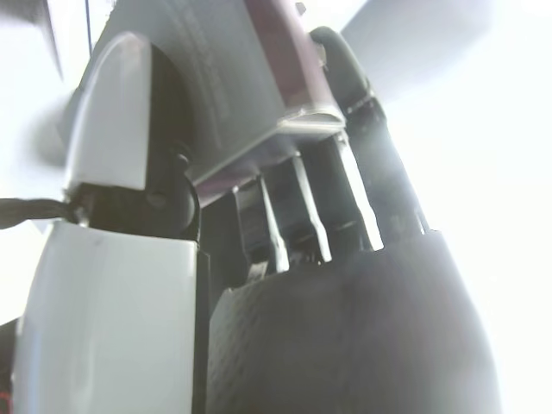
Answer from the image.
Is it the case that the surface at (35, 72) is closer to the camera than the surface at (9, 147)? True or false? true
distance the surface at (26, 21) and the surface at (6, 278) 155 mm
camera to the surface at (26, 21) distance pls 148 mm
